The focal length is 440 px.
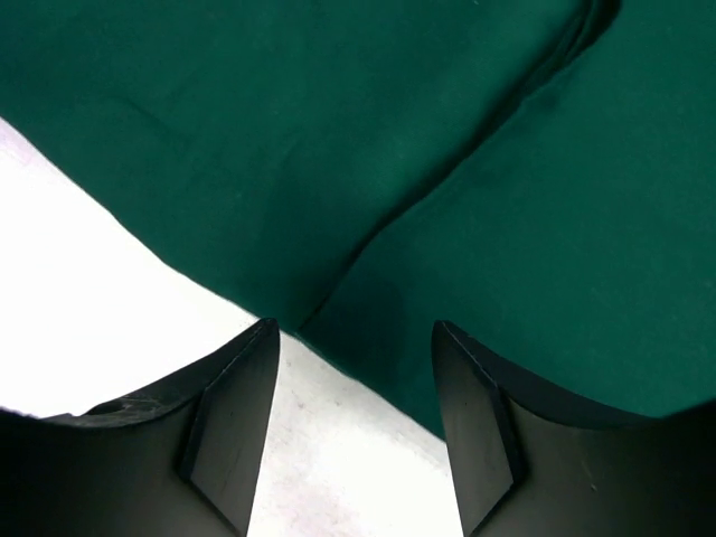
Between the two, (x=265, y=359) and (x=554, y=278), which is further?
(x=554, y=278)

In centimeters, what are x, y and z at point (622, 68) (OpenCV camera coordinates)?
(11.6, -8.6, 18.9)

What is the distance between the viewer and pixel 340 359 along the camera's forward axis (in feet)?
0.651

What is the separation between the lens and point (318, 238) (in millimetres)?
181

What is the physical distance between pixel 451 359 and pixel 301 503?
0.609ft

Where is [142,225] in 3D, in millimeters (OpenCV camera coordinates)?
(-91, -18, 186)

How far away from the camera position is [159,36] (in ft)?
0.586

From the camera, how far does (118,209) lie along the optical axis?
18.6 centimetres

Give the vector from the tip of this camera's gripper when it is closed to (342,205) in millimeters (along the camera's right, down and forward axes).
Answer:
(-2, -43, 28)

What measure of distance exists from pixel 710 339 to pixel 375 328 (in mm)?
161

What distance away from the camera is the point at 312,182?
17.8 centimetres

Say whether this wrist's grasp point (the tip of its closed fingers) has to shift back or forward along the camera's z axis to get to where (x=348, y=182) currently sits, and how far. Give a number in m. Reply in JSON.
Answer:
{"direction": "forward", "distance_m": 0.026}

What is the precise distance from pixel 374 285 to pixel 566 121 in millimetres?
113

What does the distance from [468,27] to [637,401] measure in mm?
187

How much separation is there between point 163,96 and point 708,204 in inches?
9.70

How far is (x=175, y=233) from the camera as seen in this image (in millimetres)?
185

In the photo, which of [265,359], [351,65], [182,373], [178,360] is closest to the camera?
[182,373]

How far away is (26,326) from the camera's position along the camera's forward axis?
212mm

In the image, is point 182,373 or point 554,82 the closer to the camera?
point 182,373

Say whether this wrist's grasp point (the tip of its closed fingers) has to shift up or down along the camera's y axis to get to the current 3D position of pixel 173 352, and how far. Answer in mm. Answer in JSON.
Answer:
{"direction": "down", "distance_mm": 25}

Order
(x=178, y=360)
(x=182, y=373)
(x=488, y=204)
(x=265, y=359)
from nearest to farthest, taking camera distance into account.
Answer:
(x=182, y=373), (x=265, y=359), (x=488, y=204), (x=178, y=360)

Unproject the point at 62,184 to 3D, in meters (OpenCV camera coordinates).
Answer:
(-0.136, -0.039, 0.202)

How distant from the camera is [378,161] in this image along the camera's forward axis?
0.570ft

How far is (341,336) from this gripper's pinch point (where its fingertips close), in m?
0.048

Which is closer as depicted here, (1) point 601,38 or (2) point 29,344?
(1) point 601,38

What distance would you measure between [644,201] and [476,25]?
11.7 centimetres

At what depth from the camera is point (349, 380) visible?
0.791 ft
